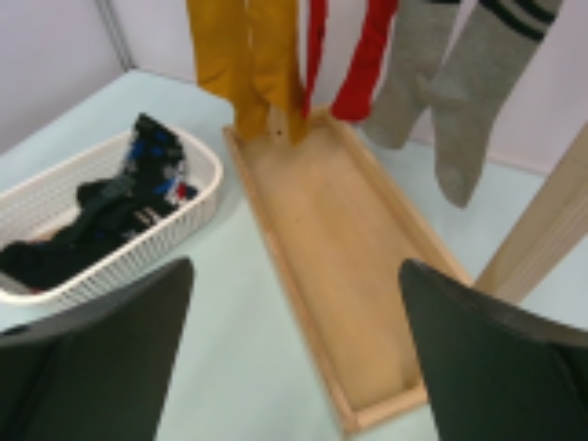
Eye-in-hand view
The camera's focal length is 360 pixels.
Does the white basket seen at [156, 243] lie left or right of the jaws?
Left
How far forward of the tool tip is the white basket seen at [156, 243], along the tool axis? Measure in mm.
~229 mm
